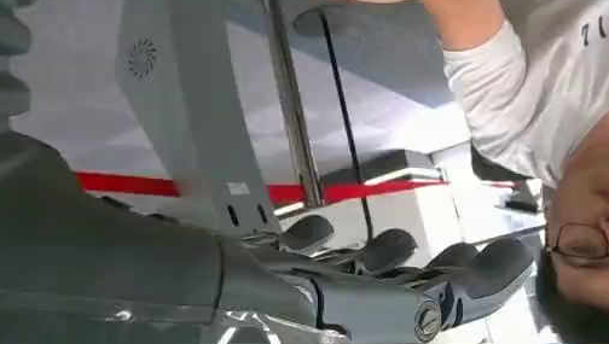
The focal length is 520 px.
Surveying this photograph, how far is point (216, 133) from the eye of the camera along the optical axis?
129.2 centimetres

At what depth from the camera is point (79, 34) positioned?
6.994ft

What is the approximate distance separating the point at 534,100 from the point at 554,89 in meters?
0.03

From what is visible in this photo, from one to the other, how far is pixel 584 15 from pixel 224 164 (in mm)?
858

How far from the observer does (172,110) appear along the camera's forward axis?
1.26 meters

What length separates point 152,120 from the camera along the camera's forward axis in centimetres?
130.3

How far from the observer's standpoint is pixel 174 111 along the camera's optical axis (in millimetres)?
1261

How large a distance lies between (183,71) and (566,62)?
34.53 inches

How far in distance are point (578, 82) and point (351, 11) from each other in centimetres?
177.7

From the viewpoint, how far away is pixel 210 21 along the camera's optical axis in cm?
138.7

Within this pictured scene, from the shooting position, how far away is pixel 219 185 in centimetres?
124.0

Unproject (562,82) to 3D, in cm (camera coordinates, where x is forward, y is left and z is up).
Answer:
(67.9, -35.9, 12.4)

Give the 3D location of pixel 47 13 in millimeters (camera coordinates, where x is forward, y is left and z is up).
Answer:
(1955, 903, 568)

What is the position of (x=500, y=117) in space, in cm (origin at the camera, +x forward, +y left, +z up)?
(69.7, -27.5, 7.6)

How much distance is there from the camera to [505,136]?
2.334 ft

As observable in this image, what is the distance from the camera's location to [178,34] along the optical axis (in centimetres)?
128.2
